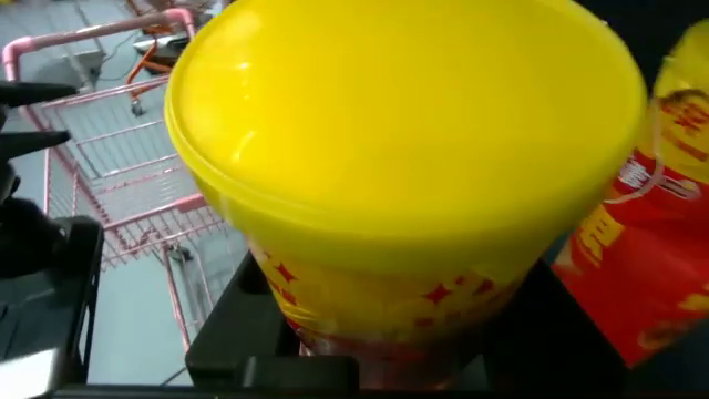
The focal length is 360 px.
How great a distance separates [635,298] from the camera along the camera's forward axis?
17.1 centimetres

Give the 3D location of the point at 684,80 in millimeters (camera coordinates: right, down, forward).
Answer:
(113, -40, 122)

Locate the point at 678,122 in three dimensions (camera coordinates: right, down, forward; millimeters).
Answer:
(118, -28, 130)

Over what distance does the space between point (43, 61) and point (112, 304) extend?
1875 mm

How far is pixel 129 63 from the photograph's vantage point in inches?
92.65

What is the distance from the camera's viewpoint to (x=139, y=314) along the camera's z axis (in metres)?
1.30

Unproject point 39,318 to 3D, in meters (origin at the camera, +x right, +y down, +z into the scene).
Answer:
(-0.372, 0.143, 0.432)

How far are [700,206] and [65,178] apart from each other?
1.11 m

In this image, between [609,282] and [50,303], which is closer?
[609,282]

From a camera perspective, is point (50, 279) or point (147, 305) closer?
point (50, 279)

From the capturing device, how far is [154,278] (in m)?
1.39

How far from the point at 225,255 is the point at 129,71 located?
1.66m

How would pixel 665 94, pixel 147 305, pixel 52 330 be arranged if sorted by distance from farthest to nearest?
1. pixel 147 305
2. pixel 52 330
3. pixel 665 94

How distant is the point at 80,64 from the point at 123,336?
189.9 centimetres

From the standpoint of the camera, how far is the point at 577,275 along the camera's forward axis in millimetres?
194

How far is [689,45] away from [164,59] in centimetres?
260.8

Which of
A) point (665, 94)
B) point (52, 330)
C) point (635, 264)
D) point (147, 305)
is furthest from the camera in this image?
point (147, 305)

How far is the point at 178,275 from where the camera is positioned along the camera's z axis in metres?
1.35

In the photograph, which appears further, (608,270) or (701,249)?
(608,270)

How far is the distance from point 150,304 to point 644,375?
56.89 inches

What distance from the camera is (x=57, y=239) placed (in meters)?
0.49

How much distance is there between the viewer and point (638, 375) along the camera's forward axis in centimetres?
24.0

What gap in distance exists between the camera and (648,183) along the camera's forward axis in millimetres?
147
